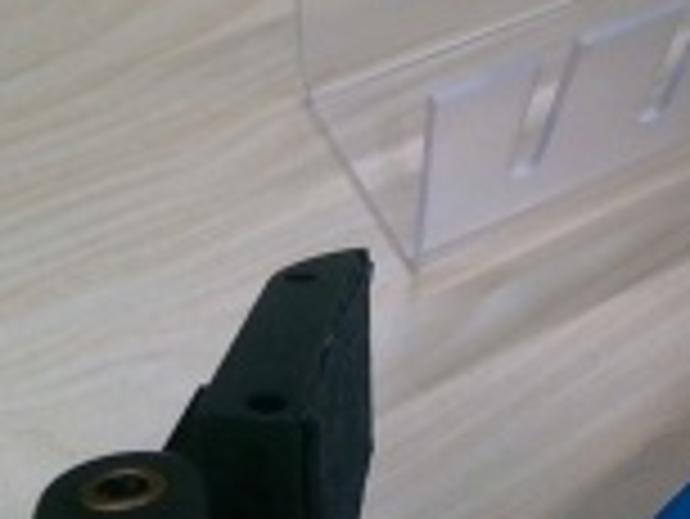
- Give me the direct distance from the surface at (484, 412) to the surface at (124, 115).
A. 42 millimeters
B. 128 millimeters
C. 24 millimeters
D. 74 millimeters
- B. 128 millimeters
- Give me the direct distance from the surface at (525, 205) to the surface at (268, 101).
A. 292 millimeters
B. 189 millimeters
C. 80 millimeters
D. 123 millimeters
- C. 80 millimeters
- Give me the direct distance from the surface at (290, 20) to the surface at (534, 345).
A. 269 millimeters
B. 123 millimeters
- B. 123 millimeters
